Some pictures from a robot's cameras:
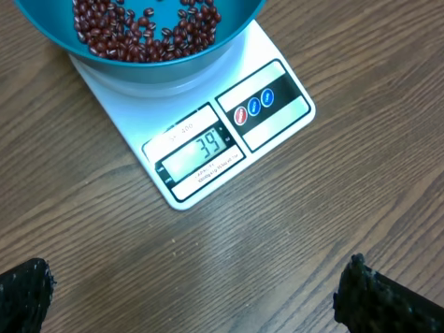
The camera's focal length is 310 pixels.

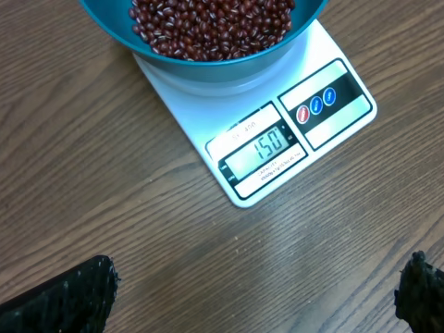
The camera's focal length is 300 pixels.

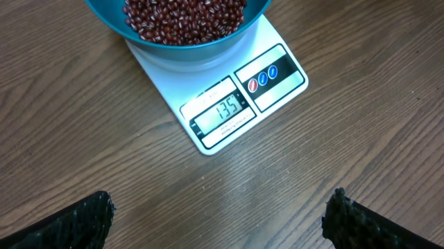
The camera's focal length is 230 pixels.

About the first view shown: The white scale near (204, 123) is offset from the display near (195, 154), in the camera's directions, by 0.7cm right, 2.5cm up and 0.2cm forward.
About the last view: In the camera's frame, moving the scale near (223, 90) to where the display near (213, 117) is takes 1.2cm left, 3.0cm down and 0.3cm back.
